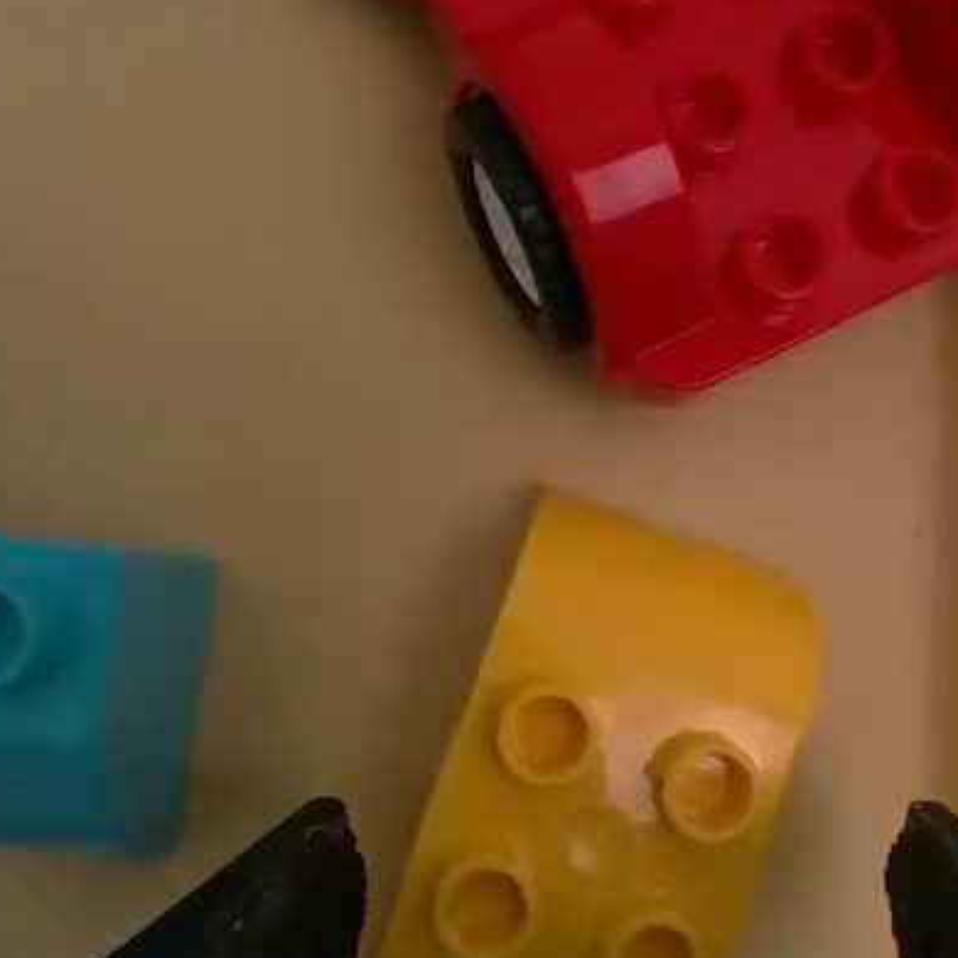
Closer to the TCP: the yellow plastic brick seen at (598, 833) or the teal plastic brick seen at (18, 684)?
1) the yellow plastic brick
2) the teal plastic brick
1
